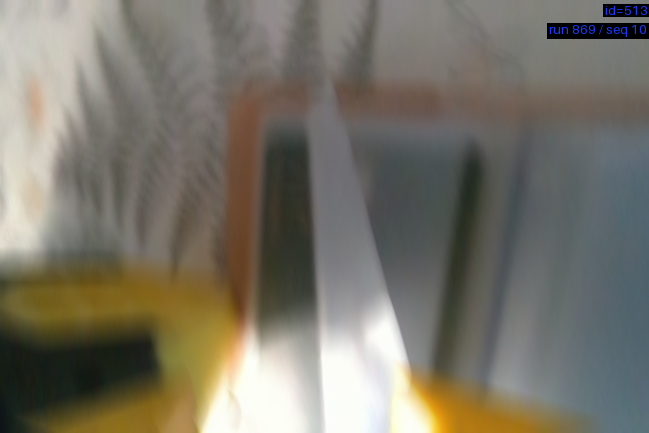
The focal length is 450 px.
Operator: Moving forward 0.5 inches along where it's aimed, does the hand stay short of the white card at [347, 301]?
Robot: yes
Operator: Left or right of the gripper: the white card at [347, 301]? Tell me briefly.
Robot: Looks like right.
